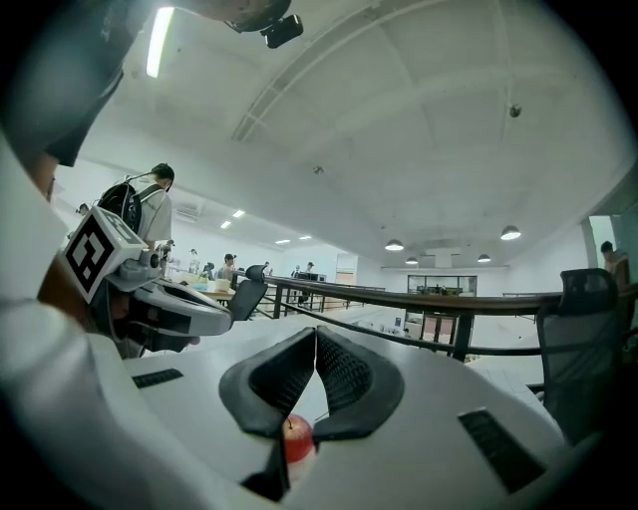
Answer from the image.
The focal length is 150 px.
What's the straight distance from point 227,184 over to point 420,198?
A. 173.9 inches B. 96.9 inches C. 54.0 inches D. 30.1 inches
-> A
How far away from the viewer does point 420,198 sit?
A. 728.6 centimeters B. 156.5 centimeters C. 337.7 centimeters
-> C
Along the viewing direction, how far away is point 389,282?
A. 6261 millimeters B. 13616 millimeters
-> A
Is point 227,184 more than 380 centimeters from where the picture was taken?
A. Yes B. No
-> B
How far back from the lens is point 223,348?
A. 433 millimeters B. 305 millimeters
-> A
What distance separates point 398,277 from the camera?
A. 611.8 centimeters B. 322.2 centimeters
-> A
